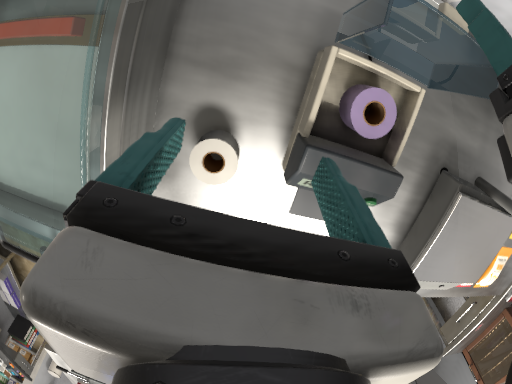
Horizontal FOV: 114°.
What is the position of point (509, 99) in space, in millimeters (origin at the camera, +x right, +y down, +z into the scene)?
(155, -57, 96)

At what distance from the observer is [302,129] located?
366 mm

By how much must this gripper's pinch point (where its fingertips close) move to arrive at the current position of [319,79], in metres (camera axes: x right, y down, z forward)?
(0.092, -0.128, 0.147)

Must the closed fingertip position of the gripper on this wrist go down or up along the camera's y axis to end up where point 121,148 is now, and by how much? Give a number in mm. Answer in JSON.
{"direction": "up", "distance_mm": 28}

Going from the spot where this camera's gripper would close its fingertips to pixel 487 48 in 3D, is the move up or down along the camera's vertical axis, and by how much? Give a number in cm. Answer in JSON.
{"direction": "up", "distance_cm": 6.8}

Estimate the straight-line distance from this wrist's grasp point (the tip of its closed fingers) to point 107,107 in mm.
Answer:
176

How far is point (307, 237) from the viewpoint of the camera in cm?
7.8

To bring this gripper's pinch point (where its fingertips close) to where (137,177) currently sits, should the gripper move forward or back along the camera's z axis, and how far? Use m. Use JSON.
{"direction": "back", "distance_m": 0.085}

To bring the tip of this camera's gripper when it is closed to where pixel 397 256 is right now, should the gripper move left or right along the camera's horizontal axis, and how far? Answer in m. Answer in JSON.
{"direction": "right", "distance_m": 0.055}

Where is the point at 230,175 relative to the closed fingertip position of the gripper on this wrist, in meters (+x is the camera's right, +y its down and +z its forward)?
(-0.038, 0.002, 0.236)

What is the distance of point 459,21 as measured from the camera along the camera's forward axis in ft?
0.535

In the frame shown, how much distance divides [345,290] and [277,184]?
1.421ft

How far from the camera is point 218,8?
344 millimetres

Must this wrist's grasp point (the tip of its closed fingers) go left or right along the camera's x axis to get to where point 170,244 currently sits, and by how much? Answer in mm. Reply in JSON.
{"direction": "left", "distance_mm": 18}

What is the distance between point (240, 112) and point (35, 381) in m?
5.227

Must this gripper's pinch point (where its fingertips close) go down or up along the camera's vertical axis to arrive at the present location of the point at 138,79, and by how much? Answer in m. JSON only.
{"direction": "up", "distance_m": 0.117}

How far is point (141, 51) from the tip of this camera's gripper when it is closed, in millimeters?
218

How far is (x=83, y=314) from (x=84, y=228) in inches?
1.00

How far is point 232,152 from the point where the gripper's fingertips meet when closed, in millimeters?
223

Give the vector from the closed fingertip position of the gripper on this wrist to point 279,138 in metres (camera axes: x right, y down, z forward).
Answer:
(0.045, -0.066, 0.268)
